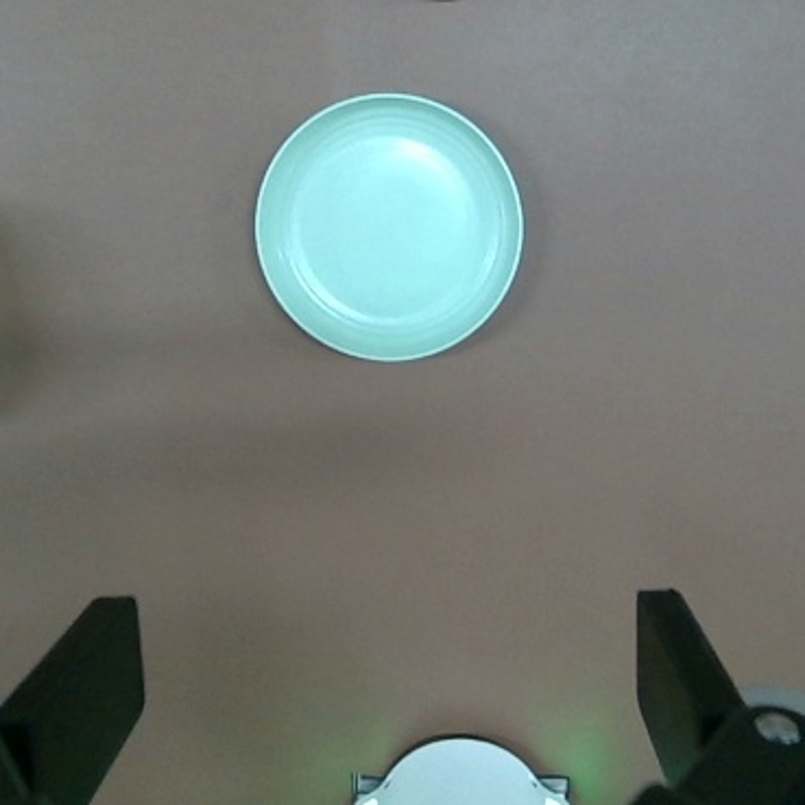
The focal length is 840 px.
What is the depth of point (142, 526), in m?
0.690
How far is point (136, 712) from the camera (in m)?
0.136
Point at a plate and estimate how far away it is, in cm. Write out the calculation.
Position in the image: (389, 212)
Endpoints: (294, 133), (484, 322)
Size in the image = √((484 - 294)² + (322 - 133)²) = 268 px
Real size ≈ 19.8 cm
Distance = focal length × real size / size in the image = 840 × 19.8 / 268 = 62.1 cm
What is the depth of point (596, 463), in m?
0.678
